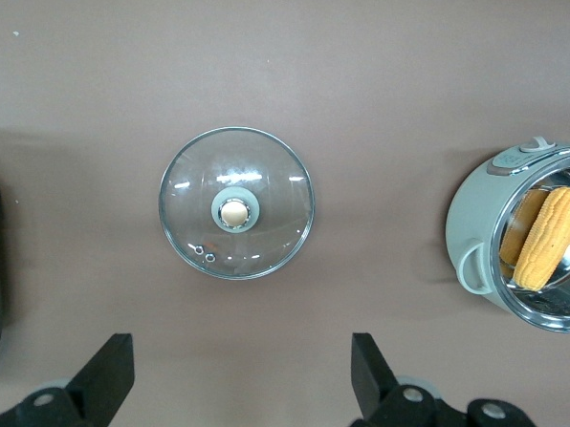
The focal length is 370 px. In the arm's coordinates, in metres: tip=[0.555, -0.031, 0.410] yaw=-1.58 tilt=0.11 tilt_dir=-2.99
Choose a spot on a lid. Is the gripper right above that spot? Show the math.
Lid: pixel (236, 204)
Going straight down, the gripper lands at: (255, 190)
Offset right in the image ≈ -0.025 m
Offset up in the image ≈ -0.010 m
Image right, in the arm's axes = (cos(yaw), sin(yaw)) = (cos(-1.58), sin(-1.58)) = (-0.009, -1.000)
Image up, in the arm's axes = (-sin(yaw), cos(yaw)) = (1.000, -0.009)
Move = offset right × image right + offset up × image up = -0.025 × (-0.009, -1.000) + (-0.010) × (1.000, -0.009) = (-0.010, 0.025) m
Target = tip + move = (0.555, -0.031) + (-0.010, 0.025) = (0.545, -0.006) m
Distance to move = √((-0.010)² + 0.025²) = 0.027 m
Lined up (within 0.02 m)? 0.027 ≥ 0.02, so no
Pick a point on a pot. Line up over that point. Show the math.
Pot: pixel (479, 231)
Going straight down, the gripper lands at: (255, 190)
Offset right in the image ≈ 0.304 m
Offset up in the image ≈ -0.048 m
Image right, in the arm's axes = (cos(yaw), sin(yaw)) = (cos(-1.58), sin(-1.58)) = (-0.009, -1.000)
Image up, in the arm's axes = (-sin(yaw), cos(yaw)) = (1.000, -0.009)
Move = offset right × image right + offset up × image up = 0.304 × (-0.009, -1.000) + (-0.048) × (1.000, -0.009) = (-0.051, -0.304) m
Target = tip + move = (0.555, -0.031) + (-0.051, -0.304) = (0.504, -0.335) m
Distance to move = √((-0.051)² + (-0.304)²) = 0.308 m
Already lined up (within 0.02 m)? 0.308 ≥ 0.02, so no
